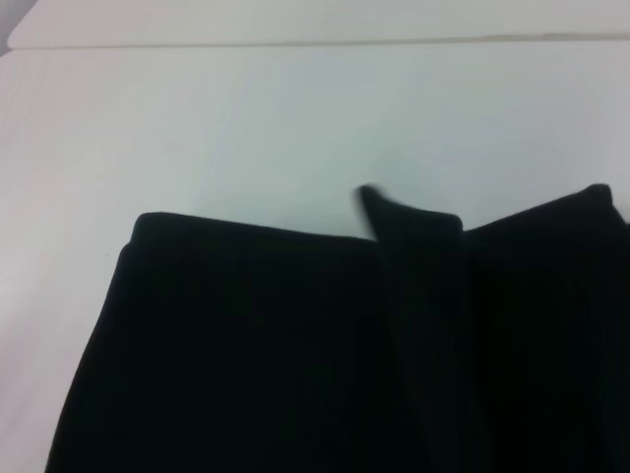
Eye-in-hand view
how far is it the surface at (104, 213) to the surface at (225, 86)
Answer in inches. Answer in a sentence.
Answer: The real-world distance between the surface at (104, 213) and the surface at (225, 86) is approximately 5 in.
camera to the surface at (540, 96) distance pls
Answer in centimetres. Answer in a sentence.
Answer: From the viewpoint of this photo, the surface at (540, 96) is 30 cm away.
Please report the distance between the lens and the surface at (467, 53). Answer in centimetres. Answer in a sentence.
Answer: The surface at (467, 53) appears at a camera distance of 34 cm.
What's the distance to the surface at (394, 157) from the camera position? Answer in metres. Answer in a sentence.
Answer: Measured from the camera, the surface at (394, 157) is 0.32 m away.
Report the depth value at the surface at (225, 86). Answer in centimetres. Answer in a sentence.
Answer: The surface at (225, 86) has a depth from the camera of 43 cm.
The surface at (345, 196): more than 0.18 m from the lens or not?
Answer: yes
